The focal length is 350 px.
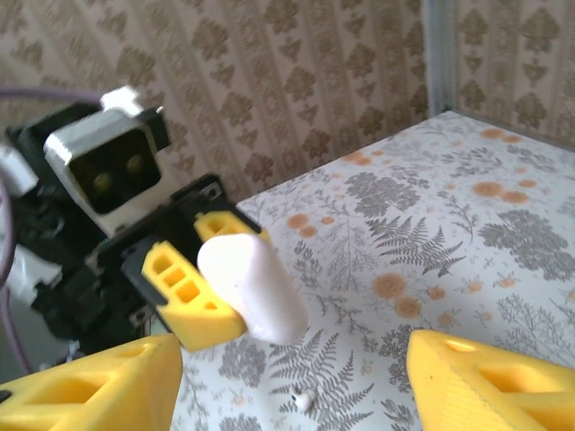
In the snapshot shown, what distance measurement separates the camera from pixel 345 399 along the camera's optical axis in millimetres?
350

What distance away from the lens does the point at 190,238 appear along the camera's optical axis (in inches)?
8.82

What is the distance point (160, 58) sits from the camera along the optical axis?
0.623 metres

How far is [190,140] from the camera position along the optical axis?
70.8 cm

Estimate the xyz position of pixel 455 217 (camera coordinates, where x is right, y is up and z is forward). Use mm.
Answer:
(241, -4, 509)

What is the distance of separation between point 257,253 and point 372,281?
0.346 metres

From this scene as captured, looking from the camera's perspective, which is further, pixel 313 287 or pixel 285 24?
pixel 285 24

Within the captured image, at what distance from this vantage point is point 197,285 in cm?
17.3

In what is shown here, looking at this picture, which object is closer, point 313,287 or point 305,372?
point 305,372

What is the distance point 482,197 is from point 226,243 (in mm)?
494

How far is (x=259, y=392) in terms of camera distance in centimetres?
38.2

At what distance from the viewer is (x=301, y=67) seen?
27.93 inches

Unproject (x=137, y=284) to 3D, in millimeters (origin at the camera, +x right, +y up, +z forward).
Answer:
(-76, -35, 175)

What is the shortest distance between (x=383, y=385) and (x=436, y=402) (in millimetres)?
308

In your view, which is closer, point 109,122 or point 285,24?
point 109,122

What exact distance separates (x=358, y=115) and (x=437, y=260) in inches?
17.72

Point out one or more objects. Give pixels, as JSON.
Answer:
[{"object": "thin purple cable", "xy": [27, 93]}]

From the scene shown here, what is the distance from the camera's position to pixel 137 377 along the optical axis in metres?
0.070
